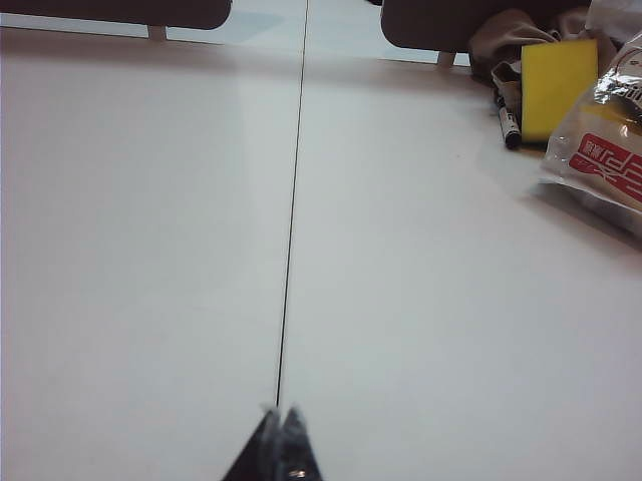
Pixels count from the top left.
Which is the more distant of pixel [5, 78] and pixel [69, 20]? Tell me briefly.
My answer is pixel [69, 20].
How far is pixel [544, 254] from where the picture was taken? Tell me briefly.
Maybe 13.0 inches.
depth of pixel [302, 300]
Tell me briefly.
Maybe 10.7 inches.
